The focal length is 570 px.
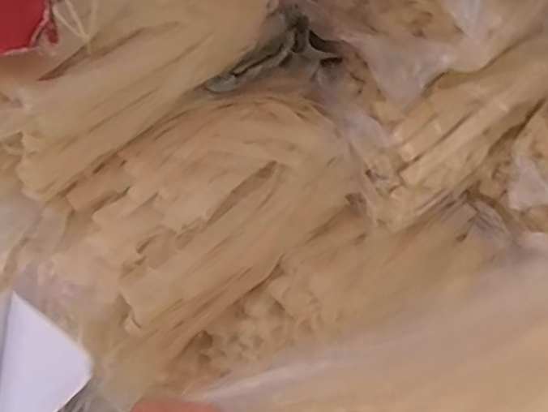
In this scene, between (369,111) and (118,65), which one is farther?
(369,111)

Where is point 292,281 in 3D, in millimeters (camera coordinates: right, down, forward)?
(19, 78, 583)

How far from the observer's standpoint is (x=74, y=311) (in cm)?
49.2

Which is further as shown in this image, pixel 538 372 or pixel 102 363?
pixel 102 363

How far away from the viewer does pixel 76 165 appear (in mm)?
493

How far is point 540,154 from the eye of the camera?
622 millimetres

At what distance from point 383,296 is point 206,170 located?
23.7 centimetres

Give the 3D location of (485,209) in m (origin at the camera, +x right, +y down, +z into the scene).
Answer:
(0.263, 0.005, 0.706)

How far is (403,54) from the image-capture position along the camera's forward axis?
542 mm

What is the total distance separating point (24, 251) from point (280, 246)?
0.249 metres

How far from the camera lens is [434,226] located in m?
0.692

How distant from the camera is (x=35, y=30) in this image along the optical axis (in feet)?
1.333

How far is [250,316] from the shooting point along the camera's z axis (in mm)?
568

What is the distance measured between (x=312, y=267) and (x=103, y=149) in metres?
0.243

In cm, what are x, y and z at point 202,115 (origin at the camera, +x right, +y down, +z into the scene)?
(-7.2, -9.1, 57.3)

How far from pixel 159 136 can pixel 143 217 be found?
0.277 ft

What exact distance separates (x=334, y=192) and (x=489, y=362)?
25.0cm

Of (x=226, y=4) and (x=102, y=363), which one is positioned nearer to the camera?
(x=102, y=363)

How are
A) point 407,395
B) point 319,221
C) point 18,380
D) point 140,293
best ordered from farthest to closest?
1. point 319,221
2. point 140,293
3. point 407,395
4. point 18,380

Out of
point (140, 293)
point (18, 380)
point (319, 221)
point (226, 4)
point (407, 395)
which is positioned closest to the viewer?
point (18, 380)

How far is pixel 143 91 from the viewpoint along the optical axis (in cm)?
51.5

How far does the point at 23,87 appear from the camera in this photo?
448 mm

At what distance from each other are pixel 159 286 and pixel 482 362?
276 mm
